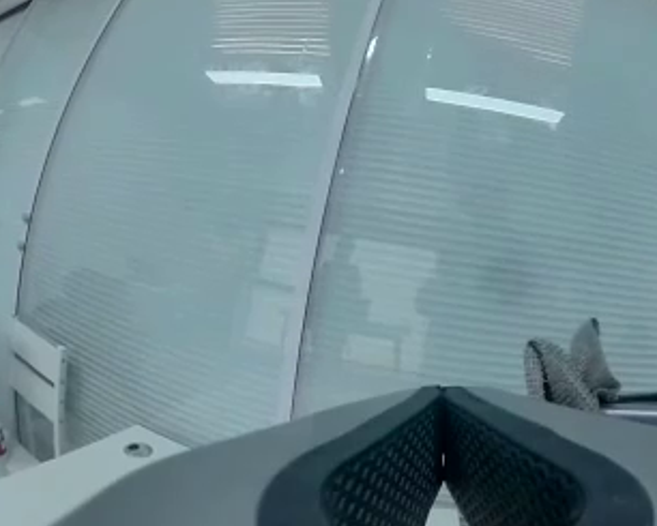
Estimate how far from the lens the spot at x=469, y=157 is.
Approximately 638 mm
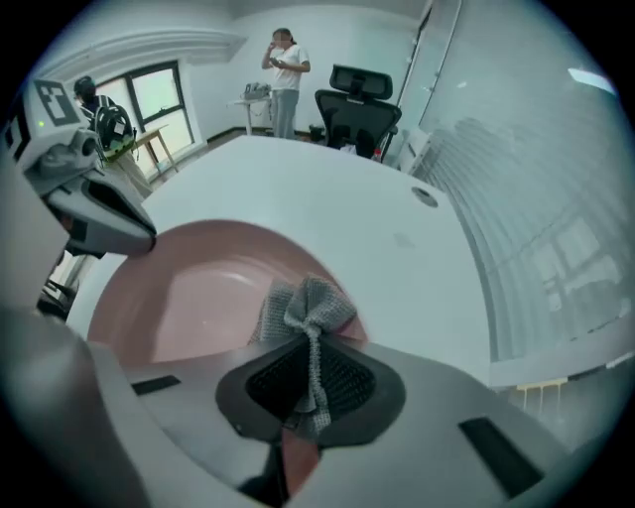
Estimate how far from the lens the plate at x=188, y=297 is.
Approximately 114 mm
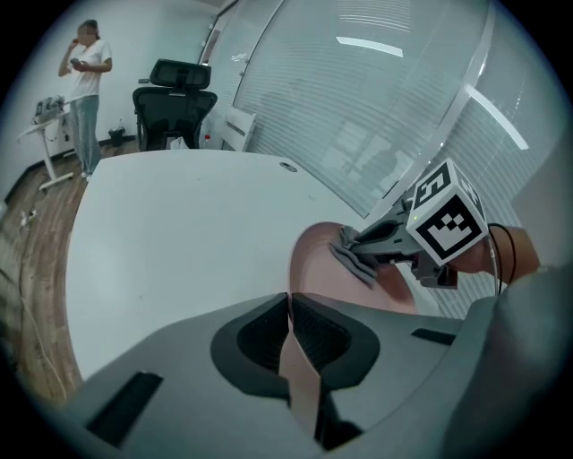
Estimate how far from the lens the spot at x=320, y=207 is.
Approximately 325 mm
